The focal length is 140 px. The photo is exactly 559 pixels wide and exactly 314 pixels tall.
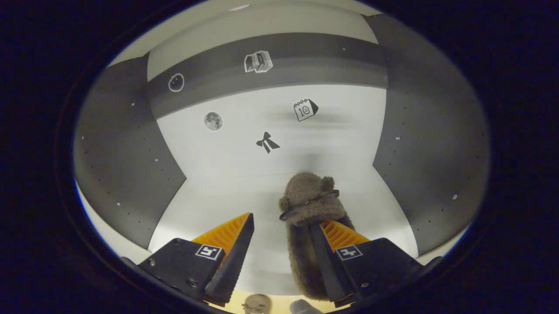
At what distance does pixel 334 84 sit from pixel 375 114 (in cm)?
11.1

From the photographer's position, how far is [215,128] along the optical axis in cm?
24.5

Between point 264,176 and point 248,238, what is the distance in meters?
0.205

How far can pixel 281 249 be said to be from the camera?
0.169 metres

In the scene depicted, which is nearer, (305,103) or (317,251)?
(317,251)

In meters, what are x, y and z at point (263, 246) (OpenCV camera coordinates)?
(-0.026, 0.152, 0.175)

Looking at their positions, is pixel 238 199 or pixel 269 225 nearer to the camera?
pixel 269 225

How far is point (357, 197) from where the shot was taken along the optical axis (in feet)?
0.775

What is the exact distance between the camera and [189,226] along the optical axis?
202mm

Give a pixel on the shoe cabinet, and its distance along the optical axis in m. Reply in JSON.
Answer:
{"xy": [270, 144], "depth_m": 0.270}

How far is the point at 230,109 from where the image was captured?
224 millimetres

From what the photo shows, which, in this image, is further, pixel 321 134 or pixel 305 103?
pixel 321 134

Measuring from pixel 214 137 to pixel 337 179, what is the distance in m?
0.284

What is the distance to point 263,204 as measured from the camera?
0.250 m

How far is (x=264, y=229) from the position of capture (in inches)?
8.02

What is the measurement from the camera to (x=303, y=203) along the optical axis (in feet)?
0.477

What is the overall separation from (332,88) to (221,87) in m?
0.195

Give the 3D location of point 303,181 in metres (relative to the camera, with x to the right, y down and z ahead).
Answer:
(0.031, 0.033, 0.183)
